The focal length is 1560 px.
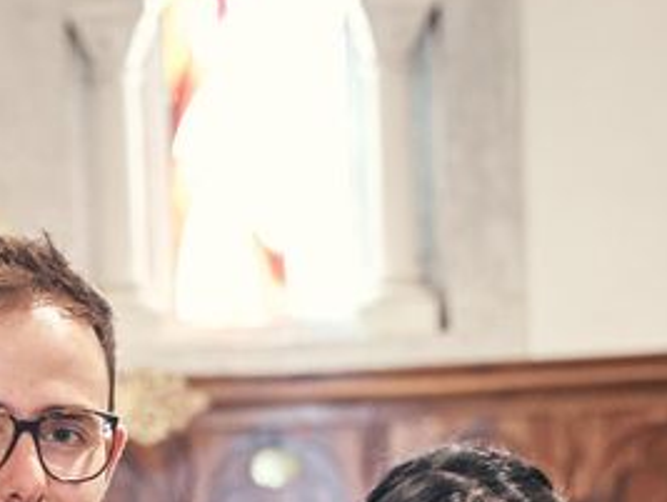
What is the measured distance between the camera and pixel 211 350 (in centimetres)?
606

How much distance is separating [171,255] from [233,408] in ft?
2.57

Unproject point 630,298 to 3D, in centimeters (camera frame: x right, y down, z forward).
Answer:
(113, 18, 606)

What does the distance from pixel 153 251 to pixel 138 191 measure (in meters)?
0.26

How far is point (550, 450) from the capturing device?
608 cm

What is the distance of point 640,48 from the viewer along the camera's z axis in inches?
241

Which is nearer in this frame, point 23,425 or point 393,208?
point 23,425

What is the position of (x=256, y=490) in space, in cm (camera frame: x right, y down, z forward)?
(-31, 95, 612)

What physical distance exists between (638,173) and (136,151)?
1988 millimetres

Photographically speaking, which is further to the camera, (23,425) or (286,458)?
(286,458)

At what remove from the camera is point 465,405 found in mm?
6083

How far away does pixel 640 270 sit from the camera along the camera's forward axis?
6.06 metres

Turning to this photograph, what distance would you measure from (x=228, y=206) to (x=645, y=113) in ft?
5.66

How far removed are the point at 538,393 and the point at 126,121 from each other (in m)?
1.96

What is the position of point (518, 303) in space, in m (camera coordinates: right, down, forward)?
(0.71, 0.20, 6.07)

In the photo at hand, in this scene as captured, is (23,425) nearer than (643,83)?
Yes

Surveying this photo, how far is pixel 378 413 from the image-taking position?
6.10 metres

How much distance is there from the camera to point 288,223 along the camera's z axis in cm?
655

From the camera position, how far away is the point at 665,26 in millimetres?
6133

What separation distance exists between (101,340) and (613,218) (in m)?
4.51

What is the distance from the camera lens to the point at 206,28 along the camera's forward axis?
21.8 ft
